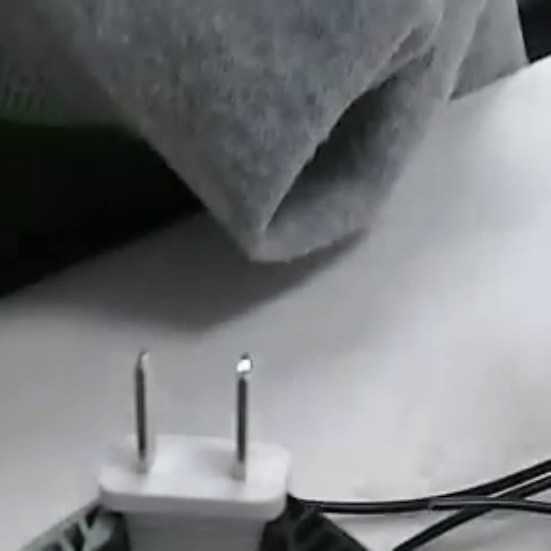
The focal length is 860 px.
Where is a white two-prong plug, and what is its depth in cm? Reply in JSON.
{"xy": [198, 500], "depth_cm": 12.0}
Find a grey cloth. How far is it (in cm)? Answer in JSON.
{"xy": [280, 37], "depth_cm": 31.6}
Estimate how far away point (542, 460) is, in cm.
26.6
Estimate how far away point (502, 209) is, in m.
0.366
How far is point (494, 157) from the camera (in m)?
0.395
